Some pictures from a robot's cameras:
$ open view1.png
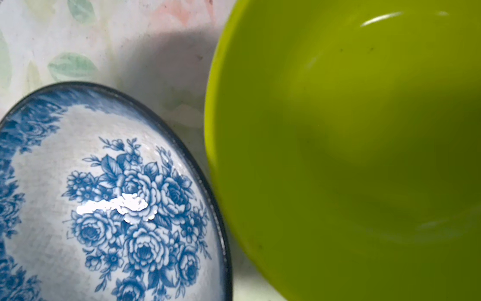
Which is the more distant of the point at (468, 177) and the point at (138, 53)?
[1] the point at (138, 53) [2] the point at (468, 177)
1
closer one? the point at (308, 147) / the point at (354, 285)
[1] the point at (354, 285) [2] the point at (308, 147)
1
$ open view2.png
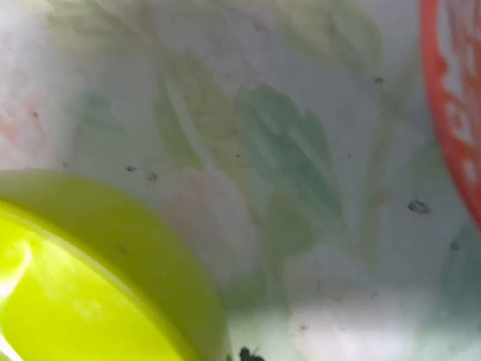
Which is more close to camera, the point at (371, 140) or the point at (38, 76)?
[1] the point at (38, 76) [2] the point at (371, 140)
2
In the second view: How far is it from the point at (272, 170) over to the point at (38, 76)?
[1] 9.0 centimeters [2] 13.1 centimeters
1
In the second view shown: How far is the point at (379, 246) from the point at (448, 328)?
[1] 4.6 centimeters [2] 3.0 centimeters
2
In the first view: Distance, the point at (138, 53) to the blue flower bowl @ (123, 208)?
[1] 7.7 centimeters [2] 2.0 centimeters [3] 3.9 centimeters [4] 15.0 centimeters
1
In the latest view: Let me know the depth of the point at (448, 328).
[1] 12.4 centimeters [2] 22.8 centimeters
1
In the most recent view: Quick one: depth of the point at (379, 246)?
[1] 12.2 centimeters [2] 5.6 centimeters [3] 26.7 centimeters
1
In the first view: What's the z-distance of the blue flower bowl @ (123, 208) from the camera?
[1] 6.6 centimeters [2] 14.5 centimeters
2
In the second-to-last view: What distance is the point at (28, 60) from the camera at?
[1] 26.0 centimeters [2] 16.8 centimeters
2
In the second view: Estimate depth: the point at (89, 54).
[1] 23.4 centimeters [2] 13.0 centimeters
2
